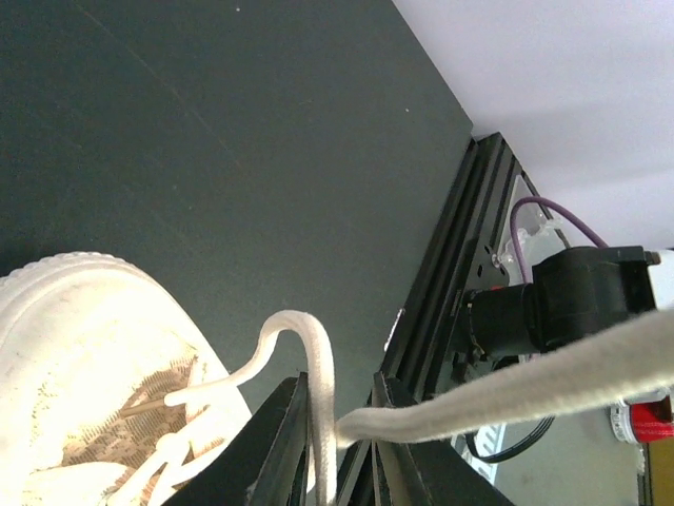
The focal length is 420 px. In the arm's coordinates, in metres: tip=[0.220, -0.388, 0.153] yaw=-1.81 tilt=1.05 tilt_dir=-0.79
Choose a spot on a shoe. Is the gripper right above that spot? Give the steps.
Shoe: pixel (84, 359)
Going straight down, the gripper lands at: (182, 407)
Gap right in the picture ≈ -0.037 m
Gap up in the picture ≈ 0.016 m
Picture right, in the arm's axes = (cos(yaw), sin(yaw)) = (cos(-1.81), sin(-1.81)) = (-0.237, -0.972)
Picture up, in the arm's axes = (-sin(yaw), cos(yaw)) = (0.972, -0.237)
Move = gap right × picture right + gap up × picture up = -0.037 × (-0.237, -0.972) + 0.016 × (0.972, -0.237) = (0.024, 0.032) m
Target = tip + move = (0.220, -0.388) + (0.024, 0.032) = (0.244, -0.356) m
Distance to move = √(0.024² + 0.032²) = 0.040 m
Lined up (within 0.02 m)? 0.040 ≥ 0.02, so no
